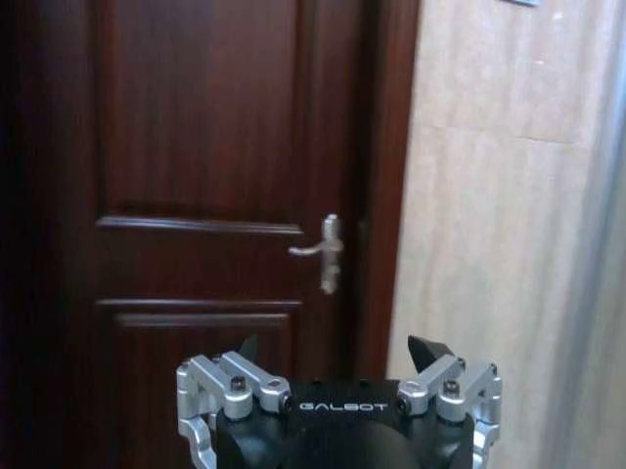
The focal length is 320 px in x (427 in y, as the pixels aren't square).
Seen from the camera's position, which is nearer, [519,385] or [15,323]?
[15,323]

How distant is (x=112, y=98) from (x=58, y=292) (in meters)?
0.326

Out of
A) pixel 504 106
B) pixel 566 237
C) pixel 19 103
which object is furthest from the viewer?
pixel 566 237

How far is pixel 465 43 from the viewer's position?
669 millimetres

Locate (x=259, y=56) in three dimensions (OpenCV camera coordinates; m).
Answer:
(-0.125, -0.293, 0.682)

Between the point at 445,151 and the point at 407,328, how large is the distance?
30.7 centimetres

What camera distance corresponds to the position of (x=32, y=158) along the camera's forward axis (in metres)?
0.616

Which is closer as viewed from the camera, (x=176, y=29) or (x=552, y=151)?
(x=176, y=29)

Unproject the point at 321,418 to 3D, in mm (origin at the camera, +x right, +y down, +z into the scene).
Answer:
(1, 54, 128)

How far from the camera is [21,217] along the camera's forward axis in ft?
1.979

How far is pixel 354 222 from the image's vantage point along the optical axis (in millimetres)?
740

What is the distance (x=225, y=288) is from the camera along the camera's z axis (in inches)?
29.10

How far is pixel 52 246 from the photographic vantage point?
2.134 feet

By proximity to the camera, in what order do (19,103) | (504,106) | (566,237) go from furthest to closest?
1. (566,237)
2. (504,106)
3. (19,103)

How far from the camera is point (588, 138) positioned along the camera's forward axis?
0.762 meters

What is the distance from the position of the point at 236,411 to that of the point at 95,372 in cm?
76.1

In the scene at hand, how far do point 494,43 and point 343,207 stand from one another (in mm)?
417

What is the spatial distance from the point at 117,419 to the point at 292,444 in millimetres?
808

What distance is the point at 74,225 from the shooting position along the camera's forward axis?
2.168 feet

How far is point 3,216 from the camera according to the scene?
56.5 centimetres

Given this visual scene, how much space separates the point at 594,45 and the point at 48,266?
1.251 metres

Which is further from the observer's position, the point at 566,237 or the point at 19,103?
the point at 566,237

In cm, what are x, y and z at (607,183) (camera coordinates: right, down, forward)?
(68.7, -9.8, 75.3)
